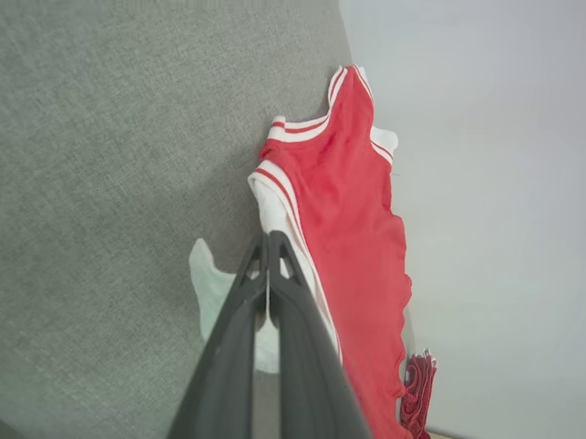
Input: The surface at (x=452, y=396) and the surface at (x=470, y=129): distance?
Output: around 39.8 inches
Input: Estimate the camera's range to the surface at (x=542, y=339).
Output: around 32.2 inches
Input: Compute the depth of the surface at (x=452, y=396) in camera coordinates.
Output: around 43.5 inches
